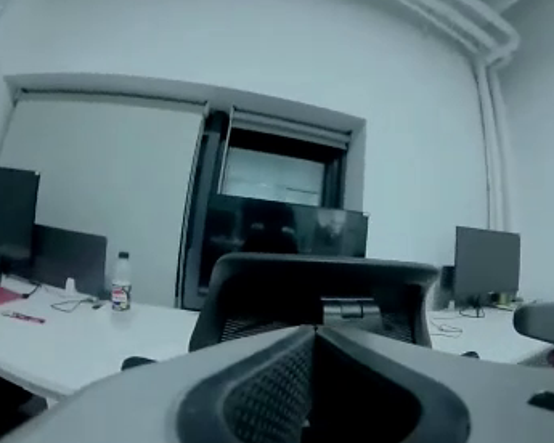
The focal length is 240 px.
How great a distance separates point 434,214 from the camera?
1.228 m

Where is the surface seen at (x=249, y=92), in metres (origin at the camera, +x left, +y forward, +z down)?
(0.147, 1.112, -0.637)

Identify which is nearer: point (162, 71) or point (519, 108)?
point (162, 71)

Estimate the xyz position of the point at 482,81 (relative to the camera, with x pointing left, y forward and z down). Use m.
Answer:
(-1.673, 1.387, -1.171)

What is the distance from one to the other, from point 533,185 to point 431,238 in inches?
41.23

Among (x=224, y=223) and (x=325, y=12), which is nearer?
(x=224, y=223)

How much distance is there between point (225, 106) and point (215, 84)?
168 millimetres

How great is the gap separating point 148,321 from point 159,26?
144.2cm

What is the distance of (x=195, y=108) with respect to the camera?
120.2cm

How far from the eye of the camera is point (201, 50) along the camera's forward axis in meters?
1.083

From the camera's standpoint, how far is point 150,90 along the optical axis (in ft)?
3.710

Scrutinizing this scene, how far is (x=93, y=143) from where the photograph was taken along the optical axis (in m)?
1.102

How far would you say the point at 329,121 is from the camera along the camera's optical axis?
1.276 metres

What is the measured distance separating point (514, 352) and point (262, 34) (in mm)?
1837

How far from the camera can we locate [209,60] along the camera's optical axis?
108.7cm

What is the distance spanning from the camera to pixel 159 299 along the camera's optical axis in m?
1.117

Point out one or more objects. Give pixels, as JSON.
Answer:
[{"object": "chair", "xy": [317, 284]}]

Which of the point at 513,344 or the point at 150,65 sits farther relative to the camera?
the point at 150,65
